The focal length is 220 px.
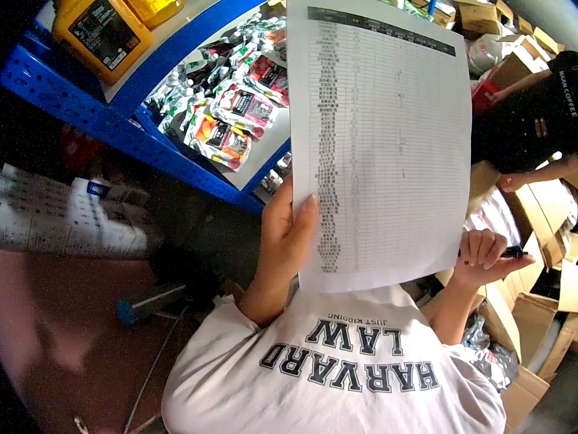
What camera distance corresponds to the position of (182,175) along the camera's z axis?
47.5cm

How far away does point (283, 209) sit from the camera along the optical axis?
0.201m

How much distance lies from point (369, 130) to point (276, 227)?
4.90 inches

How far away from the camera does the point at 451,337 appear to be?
0.253 m

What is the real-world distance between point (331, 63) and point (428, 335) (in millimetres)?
352

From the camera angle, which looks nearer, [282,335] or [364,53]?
[364,53]

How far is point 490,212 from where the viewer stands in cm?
66.5

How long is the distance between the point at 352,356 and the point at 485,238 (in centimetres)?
21.0

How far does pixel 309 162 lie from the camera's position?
187mm

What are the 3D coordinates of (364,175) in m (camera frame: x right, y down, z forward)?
(0.070, -0.039, 0.197)

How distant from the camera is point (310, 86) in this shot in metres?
0.152

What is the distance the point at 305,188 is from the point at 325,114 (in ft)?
0.222

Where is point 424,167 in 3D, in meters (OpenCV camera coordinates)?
(0.135, -0.050, 0.190)

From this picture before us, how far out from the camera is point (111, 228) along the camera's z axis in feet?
3.455

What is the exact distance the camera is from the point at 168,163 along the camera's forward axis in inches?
16.90

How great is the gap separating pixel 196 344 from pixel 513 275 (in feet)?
3.901

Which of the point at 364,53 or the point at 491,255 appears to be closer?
the point at 364,53

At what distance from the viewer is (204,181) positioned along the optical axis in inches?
21.03

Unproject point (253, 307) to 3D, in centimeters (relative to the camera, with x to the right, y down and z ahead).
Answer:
(-5.0, 12.1, 28.0)

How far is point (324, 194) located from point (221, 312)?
0.740 feet
